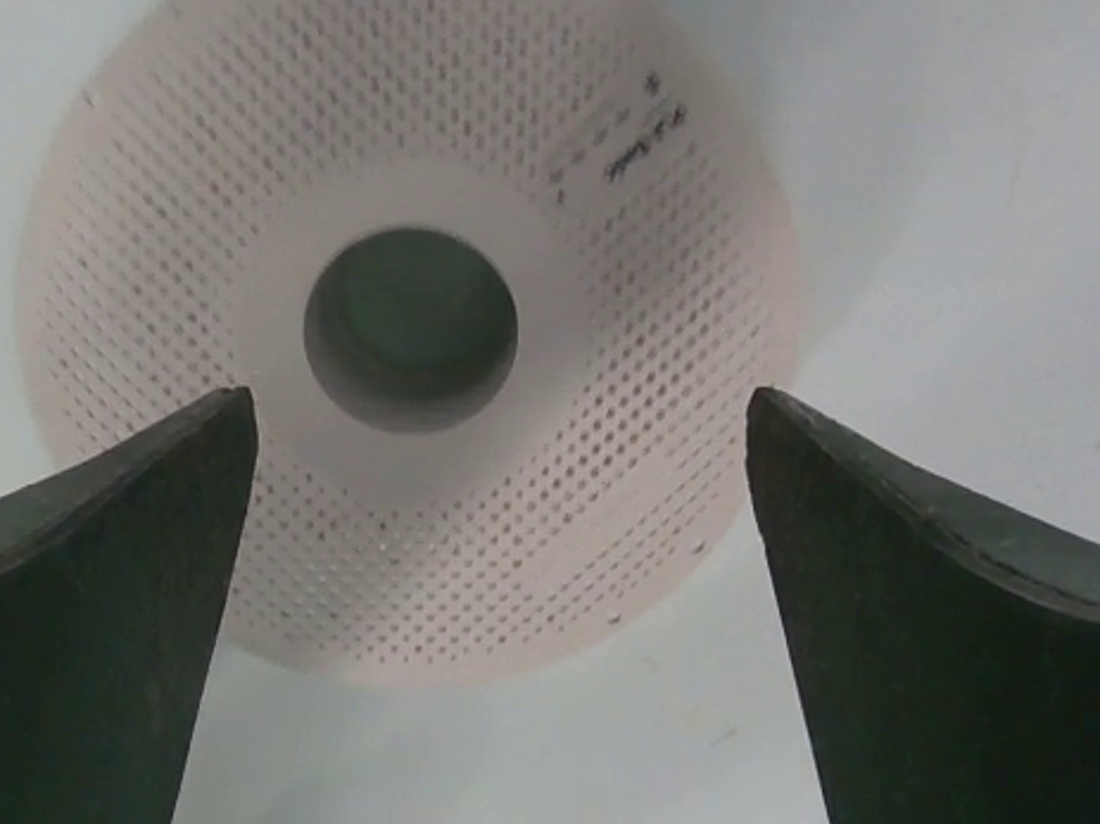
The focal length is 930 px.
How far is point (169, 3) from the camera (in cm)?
21.8
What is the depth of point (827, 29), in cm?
28.9
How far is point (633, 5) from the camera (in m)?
0.222
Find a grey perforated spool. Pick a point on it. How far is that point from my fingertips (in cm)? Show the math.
Where the fingertips would meet: pixel (497, 405), depth ≈ 14.9 cm
Grey perforated spool: pixel (355, 81), depth ≈ 22.2 cm
Forward = object depth − fingertip depth = 22.2 − 14.9 = 7.3 cm
Right of the fingertips ≈ -3.5 cm
Down from the fingertips ≈ -6.9 cm
Total distance = √(forward² + right² + down²) = √(7.3² + (-3.5)² + (-6.9)²) = 10.6 cm
